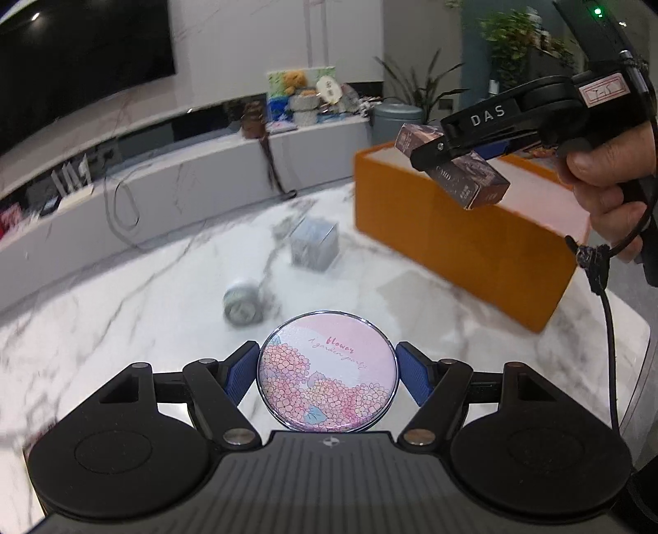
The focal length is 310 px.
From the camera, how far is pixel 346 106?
1.488 meters

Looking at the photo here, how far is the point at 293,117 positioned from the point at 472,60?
60.50 inches

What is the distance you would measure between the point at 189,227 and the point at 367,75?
4.300ft

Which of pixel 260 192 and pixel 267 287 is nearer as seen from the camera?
pixel 267 287

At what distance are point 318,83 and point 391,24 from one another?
2.150ft

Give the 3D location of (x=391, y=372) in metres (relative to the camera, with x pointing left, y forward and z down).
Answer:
(-0.026, 0.125, 0.042)

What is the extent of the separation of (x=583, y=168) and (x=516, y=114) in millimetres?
47

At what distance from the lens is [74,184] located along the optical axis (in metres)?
1.011

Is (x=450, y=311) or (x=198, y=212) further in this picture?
(x=198, y=212)

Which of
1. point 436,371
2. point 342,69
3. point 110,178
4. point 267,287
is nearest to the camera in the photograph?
point 436,371

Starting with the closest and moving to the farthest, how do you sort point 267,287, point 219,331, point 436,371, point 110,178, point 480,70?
1. point 436,371
2. point 219,331
3. point 267,287
4. point 110,178
5. point 480,70

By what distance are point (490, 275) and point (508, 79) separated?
8.231 ft

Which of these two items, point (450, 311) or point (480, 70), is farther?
point (480, 70)

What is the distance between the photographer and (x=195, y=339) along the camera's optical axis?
0.298m

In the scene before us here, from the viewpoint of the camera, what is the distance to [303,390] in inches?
4.72

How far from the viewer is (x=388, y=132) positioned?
132.9cm

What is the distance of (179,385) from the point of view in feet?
0.284

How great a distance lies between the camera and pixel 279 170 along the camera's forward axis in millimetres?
1373

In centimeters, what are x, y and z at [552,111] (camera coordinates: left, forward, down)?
(-10.6, 10.1, -7.7)

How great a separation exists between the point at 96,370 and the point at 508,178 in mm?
624

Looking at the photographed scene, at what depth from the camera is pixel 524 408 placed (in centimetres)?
6.2

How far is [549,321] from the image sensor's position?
0.285m

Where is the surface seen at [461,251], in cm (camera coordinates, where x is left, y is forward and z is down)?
(-14.3, 31.2, -2.5)
